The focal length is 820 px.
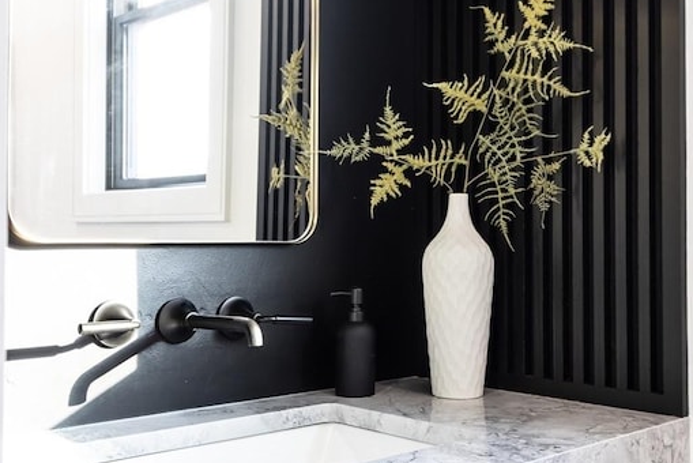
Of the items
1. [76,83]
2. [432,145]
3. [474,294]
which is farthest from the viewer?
[432,145]

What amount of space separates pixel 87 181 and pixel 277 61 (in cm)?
41

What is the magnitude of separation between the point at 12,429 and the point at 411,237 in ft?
2.81

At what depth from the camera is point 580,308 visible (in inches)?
56.6

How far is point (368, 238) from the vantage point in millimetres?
1623

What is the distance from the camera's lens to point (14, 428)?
3.78ft

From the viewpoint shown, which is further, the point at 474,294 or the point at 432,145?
the point at 432,145

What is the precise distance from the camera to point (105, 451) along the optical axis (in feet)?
3.74

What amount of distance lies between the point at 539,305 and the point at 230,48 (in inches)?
28.2

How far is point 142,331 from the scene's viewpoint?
129cm

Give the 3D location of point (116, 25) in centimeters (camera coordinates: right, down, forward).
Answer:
(-34, -31, 124)

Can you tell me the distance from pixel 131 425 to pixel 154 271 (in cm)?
24

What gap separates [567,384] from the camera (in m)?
1.45

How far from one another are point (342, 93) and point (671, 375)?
0.78 metres

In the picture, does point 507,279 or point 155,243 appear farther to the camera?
point 507,279

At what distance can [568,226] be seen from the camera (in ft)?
4.81

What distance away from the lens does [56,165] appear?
3.90 ft

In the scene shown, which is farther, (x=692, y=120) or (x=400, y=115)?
(x=400, y=115)

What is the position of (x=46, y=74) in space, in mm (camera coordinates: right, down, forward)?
(-424, -223, 1183)

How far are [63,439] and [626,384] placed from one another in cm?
89

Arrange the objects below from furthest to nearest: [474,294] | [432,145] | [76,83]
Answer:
[432,145]
[474,294]
[76,83]

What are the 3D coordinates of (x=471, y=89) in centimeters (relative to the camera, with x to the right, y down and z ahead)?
(23, -26, 150)

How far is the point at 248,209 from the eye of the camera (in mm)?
1406
